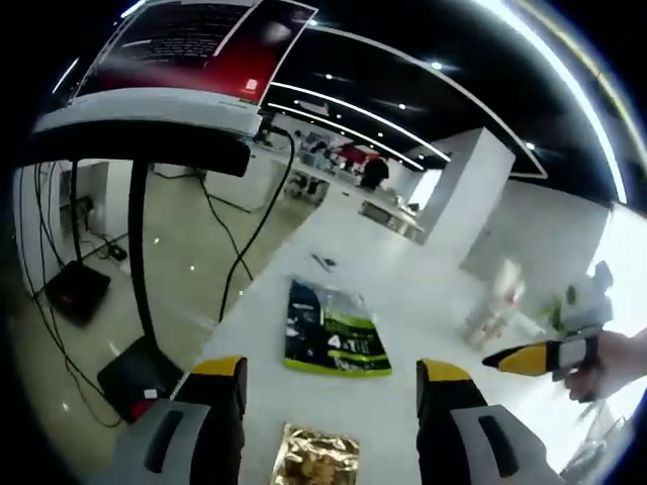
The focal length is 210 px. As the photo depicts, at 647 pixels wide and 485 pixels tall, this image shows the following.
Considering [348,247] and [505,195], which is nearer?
[348,247]

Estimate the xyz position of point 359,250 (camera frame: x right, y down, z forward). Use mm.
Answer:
(69, -38, 557)

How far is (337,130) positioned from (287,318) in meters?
5.748

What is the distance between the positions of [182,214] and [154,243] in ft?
2.079

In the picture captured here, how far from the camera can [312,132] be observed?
15.644ft

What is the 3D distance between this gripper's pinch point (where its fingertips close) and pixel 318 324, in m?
0.122

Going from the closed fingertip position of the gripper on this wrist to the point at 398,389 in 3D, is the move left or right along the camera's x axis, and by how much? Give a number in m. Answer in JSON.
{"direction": "right", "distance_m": 0.076}

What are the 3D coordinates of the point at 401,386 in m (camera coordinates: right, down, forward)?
(0.079, 0.140, 0.208)

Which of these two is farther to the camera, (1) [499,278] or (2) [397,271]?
(2) [397,271]

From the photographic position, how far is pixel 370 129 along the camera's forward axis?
471.9 centimetres

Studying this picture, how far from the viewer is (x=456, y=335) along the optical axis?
0.367 m

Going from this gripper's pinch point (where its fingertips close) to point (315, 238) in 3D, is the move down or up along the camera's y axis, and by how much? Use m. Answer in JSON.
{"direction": "up", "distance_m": 0.109}

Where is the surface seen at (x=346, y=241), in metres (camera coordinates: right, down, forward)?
(0.035, -0.060, 0.564)

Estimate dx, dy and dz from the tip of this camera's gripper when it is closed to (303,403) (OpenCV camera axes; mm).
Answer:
(-22, 66, 27)

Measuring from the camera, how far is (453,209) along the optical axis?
238.4 cm

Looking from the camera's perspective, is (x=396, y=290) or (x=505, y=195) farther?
(x=505, y=195)

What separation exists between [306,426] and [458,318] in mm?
458

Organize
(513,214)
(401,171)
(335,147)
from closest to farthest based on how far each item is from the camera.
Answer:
(513,214)
(335,147)
(401,171)

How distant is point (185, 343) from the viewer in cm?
78.8

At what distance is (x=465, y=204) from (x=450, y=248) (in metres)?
0.631

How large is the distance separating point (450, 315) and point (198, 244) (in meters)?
1.743

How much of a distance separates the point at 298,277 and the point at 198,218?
6.637 feet

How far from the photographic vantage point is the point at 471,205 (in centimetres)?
231.0

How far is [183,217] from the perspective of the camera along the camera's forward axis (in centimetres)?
168.9

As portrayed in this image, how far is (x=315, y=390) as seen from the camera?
0.168 m

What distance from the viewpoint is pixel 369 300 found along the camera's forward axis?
1.146 ft

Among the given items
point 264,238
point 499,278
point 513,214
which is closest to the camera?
point 499,278
